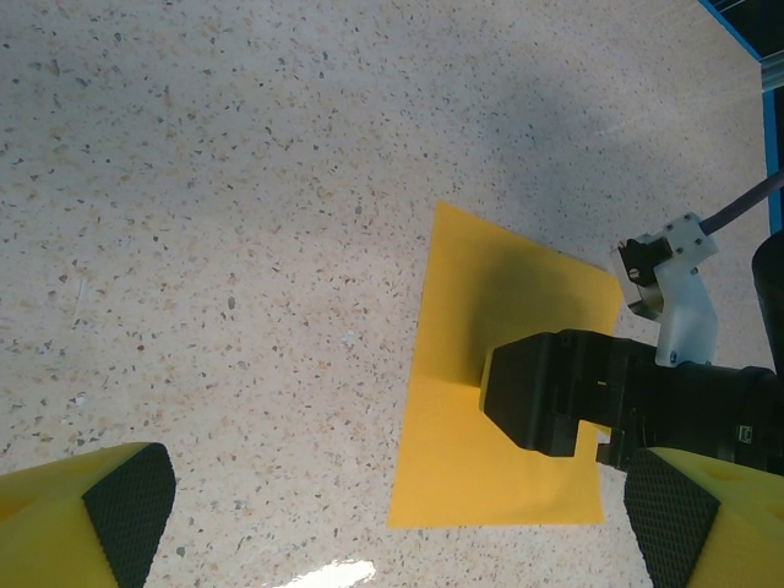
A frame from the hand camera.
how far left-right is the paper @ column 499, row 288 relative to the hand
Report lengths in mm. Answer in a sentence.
The left/right displacement of the paper relative to the tool tip is 66 mm right.
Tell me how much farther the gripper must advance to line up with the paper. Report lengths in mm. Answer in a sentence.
Measured along the approach axis, the fingertips are short of the paper by 219 mm.
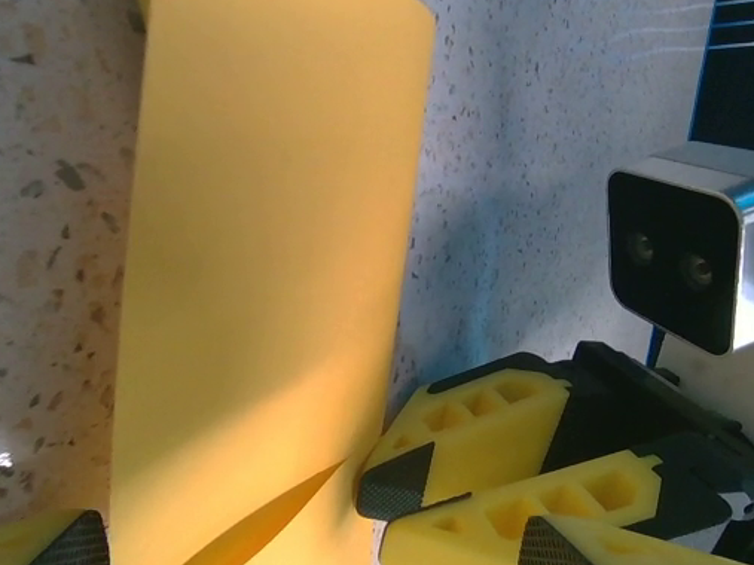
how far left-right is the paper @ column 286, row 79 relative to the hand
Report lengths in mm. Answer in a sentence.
The left/right displacement of the paper relative to the tool tip is 5 mm left.
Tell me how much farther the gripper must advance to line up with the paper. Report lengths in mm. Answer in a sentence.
Measured along the approach axis, the fingertips are short of the paper by 41 mm.
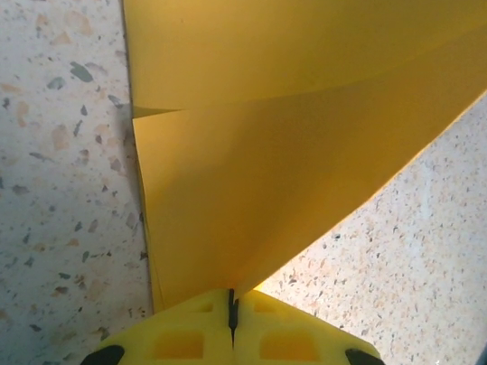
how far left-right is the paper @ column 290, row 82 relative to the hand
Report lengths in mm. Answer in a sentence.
The left/right displacement of the paper relative to the tool tip is 17 mm right.
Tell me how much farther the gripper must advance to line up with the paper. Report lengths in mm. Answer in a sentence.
Measured along the approach axis, the fingertips are short of the paper by 45 mm.
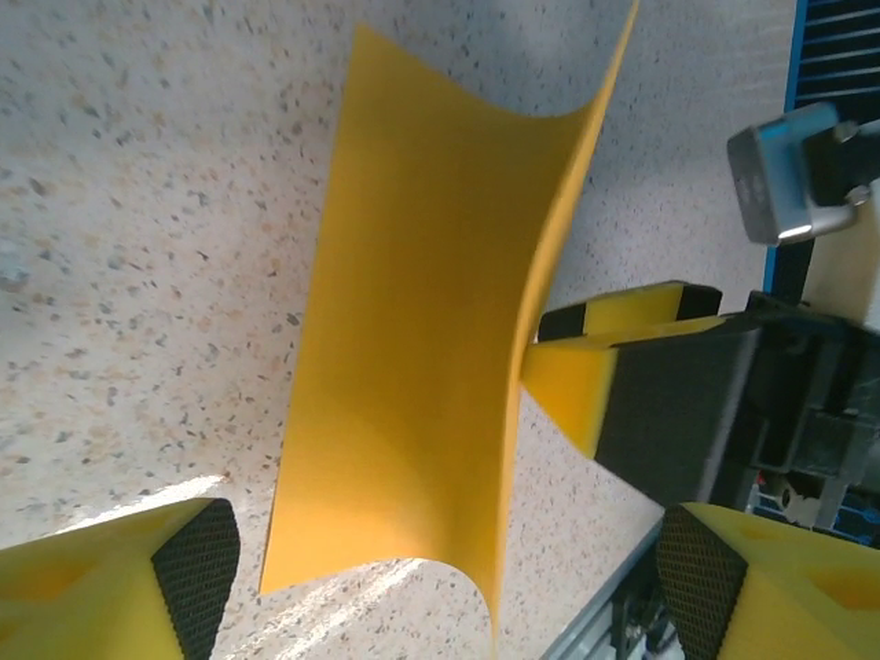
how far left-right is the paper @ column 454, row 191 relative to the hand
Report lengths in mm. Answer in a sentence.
The left/right displacement of the paper @ column 454, row 191 relative to the tool tip is 2 mm right.
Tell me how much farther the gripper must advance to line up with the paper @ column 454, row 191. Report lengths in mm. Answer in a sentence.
Measured along the approach axis, the fingertips are short of the paper @ column 454, row 191 by 146 mm.
